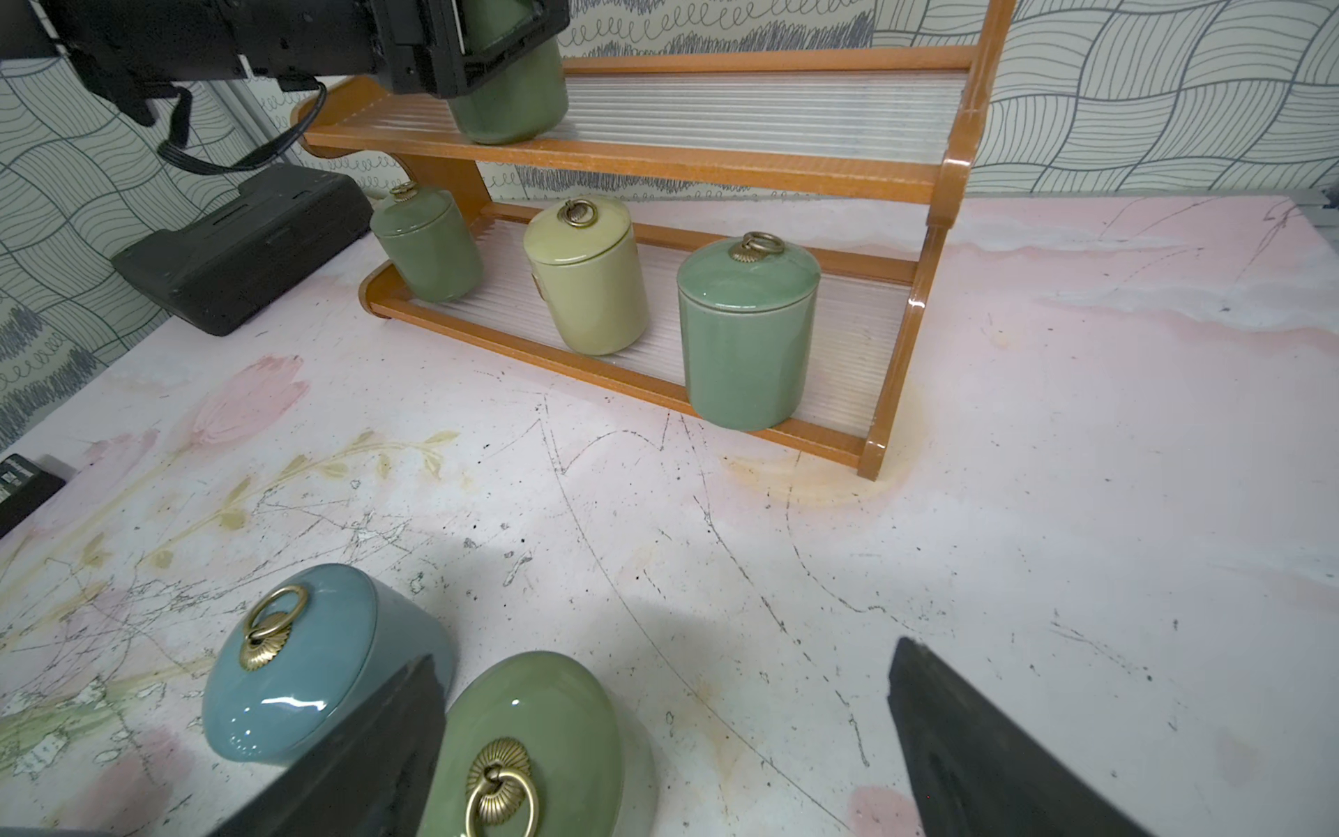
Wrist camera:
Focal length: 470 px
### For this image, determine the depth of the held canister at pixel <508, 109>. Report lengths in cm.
It's about 27.8 cm away.

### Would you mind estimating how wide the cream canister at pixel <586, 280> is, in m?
Roughly 0.076 m.

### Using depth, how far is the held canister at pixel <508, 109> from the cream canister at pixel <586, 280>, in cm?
approx 10.2 cm

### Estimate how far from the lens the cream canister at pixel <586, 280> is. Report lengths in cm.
Its depth is about 32.3 cm.

